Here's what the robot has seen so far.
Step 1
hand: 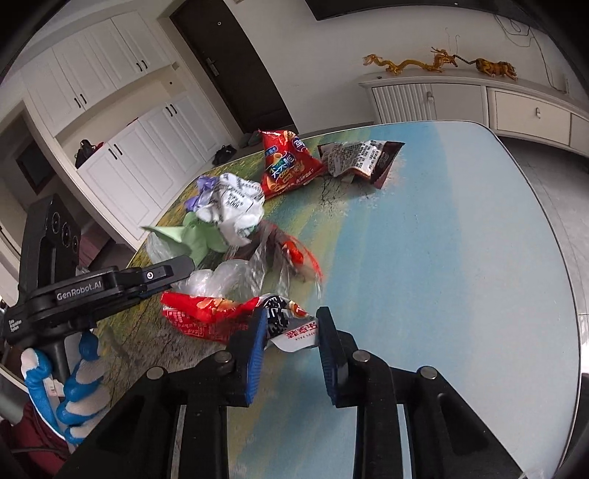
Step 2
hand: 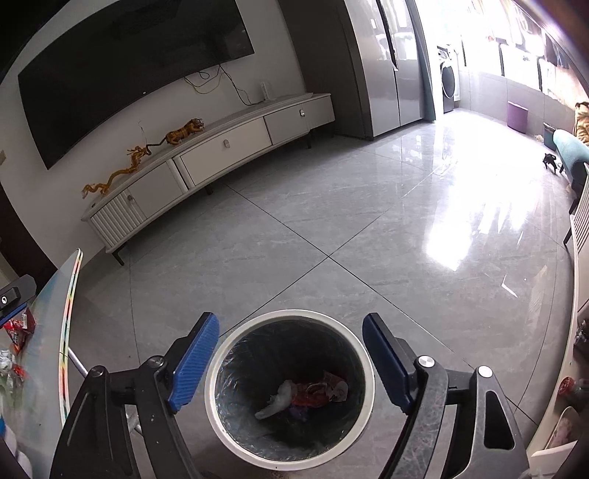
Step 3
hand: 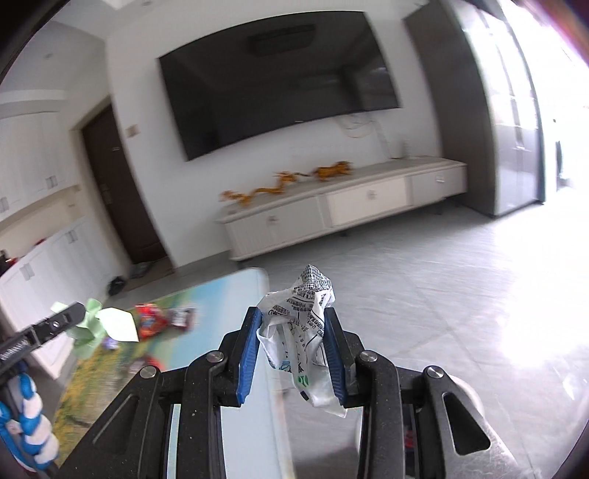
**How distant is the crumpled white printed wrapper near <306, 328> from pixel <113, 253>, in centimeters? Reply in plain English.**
The straight-line distance between pixel <113, 253> and the crumpled white printed wrapper near <306, 328> is 288.1cm.

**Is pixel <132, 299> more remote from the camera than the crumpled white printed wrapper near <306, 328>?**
Yes

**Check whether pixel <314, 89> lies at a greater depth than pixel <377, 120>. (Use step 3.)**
No

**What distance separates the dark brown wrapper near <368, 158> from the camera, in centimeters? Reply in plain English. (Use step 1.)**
The photo places the dark brown wrapper near <368, 158> at a depth of 17.3cm.

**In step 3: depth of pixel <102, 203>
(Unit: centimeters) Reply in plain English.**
Pixel <102, 203> sits 194.8cm from the camera.

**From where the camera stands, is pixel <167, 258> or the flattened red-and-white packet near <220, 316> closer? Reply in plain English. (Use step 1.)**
For pixel <167, 258> versus the flattened red-and-white packet near <220, 316>, closer to the camera is the flattened red-and-white packet near <220, 316>.

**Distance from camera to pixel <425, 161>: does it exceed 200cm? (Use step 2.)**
No

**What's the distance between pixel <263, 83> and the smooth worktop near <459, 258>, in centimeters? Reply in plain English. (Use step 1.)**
Taking depth into account, pixel <263, 83> and the smooth worktop near <459, 258> are 233.9cm apart.

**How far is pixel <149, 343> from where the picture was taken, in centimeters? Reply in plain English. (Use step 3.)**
The depth of pixel <149, 343> is 39.2cm.

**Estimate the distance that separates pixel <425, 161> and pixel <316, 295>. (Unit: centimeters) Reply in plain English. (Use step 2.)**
The actual distance between pixel <425, 161> and pixel <316, 295> is close to 110.6cm.

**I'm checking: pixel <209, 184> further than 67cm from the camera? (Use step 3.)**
Yes

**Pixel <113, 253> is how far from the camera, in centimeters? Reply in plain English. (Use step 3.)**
From where the picture was taken, pixel <113, 253> is about 208.2cm away.

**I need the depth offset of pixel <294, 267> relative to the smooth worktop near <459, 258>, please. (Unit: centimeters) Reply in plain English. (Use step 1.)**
Seen from the camera, pixel <294, 267> lies further off than the smooth worktop near <459, 258> by about 4.4cm.

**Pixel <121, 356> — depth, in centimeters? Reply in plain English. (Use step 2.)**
Pixel <121, 356> lies at roughly 67.2cm from the camera.

